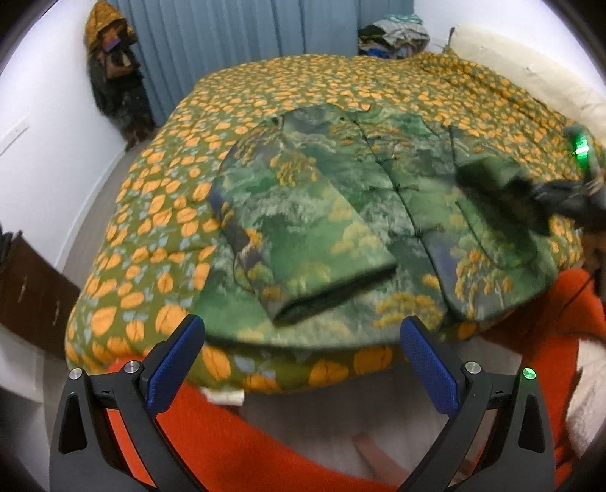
| depth reading for the point at column 114, row 162 | 1578 mm |
| the point at column 351, row 179 camera depth | 347 mm |
| camera-to-point at column 444, row 215 distance | 285 mm |
| farther from lens, the point at column 164, row 102 or the point at column 350, row 237 | the point at column 164, row 102 |
| the point at column 261, row 86 range from camera | 808 mm |
| the point at column 389, row 153 z-depth | 401 mm |
| measured distance the point at column 261, row 86 to the point at column 444, row 215 | 915 mm |
